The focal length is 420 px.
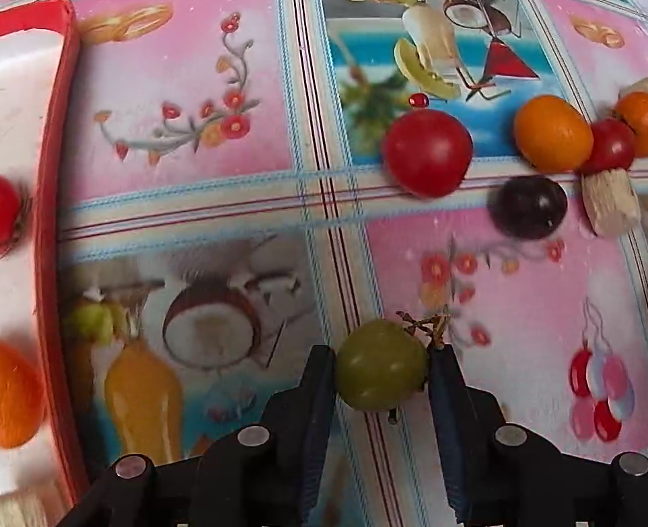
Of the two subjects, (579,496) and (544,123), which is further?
(544,123)

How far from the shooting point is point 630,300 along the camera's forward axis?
0.15m

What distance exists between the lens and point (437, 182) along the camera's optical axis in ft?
0.45

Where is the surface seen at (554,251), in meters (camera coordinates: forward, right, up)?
(0.154, 0.096, 0.005)

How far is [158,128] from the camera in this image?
150 mm

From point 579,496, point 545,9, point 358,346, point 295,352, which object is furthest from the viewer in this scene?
point 545,9

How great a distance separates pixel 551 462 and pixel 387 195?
4.35 inches

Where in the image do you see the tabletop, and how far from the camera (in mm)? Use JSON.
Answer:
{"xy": [280, 91], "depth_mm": 159}

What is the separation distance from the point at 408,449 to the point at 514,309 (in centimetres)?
6.6

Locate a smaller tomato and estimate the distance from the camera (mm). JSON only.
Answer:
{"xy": [610, 143], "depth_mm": 144}

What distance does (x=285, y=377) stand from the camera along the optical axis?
132mm

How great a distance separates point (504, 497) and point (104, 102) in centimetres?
19.1

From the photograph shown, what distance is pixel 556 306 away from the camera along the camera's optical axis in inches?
5.83

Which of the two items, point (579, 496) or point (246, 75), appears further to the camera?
point (246, 75)

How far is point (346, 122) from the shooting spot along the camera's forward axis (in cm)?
15.9

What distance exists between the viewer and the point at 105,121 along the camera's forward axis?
14.8 centimetres

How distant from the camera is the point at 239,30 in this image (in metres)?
0.17

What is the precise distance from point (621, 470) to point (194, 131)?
170 millimetres

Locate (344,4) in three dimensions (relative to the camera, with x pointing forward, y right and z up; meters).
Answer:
(0.176, 0.007, 0.127)

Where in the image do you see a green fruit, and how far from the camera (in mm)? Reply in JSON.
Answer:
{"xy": [381, 372], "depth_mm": 107}
